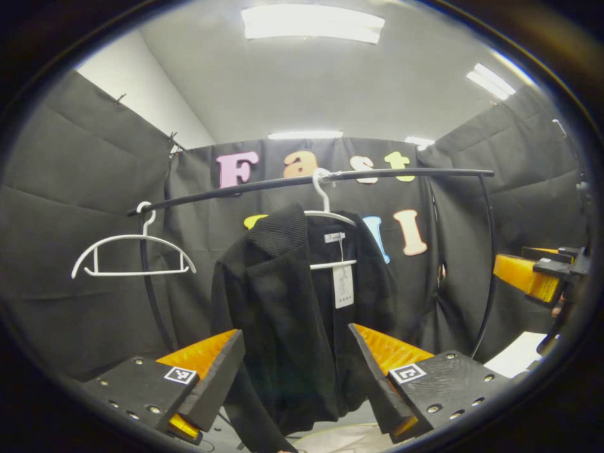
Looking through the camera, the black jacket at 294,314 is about 25 cm away.
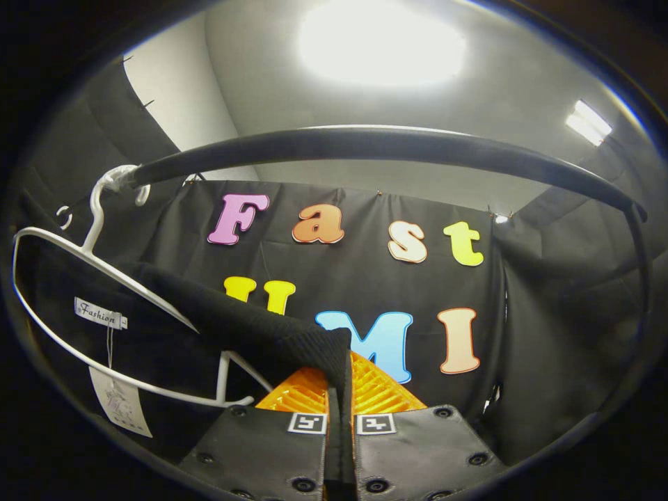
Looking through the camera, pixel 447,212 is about 107 cm away.
